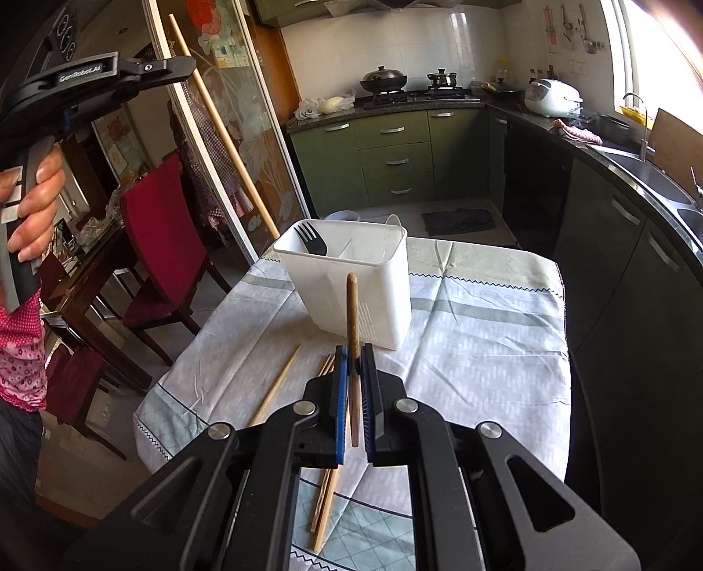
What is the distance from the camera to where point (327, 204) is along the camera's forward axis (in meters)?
1.872

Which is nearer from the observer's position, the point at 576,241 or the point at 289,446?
the point at 289,446

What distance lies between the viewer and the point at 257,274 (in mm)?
537

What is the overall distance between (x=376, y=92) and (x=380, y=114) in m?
0.297

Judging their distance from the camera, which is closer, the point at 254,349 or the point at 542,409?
the point at 542,409

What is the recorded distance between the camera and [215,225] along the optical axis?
1.338 meters

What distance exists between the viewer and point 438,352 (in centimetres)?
32.9

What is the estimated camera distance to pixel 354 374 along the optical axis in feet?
0.374

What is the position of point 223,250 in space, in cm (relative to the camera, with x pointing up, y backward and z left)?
(34.3, -215.5, 109.2)

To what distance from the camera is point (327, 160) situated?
1617 mm

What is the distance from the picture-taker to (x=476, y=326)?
341mm

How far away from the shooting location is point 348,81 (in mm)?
1597

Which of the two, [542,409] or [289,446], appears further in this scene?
[542,409]

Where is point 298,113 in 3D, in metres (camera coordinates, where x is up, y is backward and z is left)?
(1.211, -1.551, 0.346)

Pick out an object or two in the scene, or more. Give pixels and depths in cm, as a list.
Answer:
- darker wooden chopstick (353, 316): 13.1 cm
- black fork (311, 240): 33.4 cm
- patterned tablecloth (483, 352): 31.1 cm

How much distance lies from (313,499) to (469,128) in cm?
183.2

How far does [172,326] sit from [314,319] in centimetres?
173.5

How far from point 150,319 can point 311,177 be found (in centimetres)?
132.9
